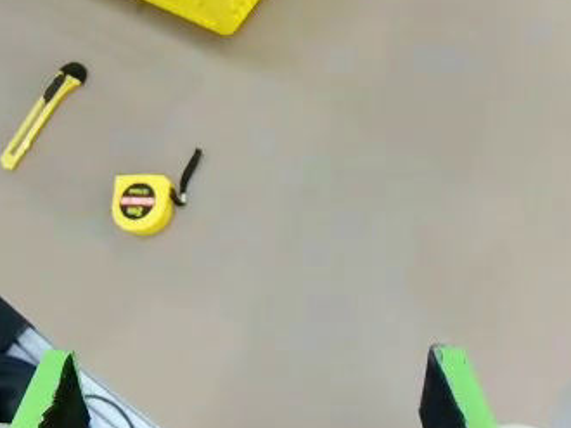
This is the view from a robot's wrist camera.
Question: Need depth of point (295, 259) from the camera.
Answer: 58 cm

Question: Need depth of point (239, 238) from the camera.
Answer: 59 cm

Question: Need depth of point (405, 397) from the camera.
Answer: 53 cm

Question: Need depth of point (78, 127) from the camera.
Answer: 66 cm

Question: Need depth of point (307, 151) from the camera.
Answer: 61 cm

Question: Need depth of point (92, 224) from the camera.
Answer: 62 cm

